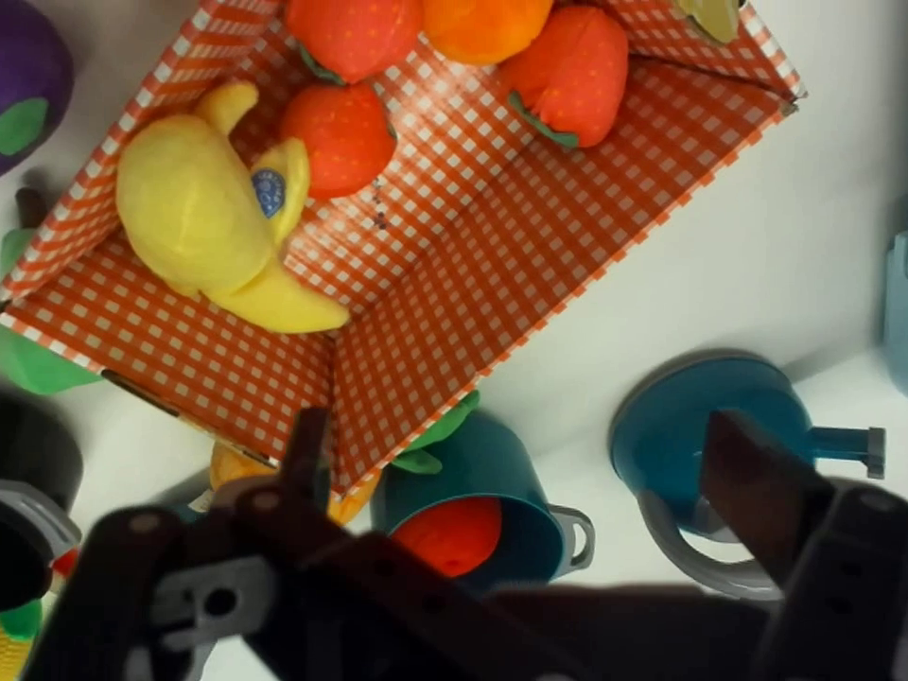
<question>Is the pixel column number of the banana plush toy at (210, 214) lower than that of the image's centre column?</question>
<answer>yes</answer>
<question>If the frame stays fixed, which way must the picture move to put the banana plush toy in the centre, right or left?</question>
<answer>right</answer>
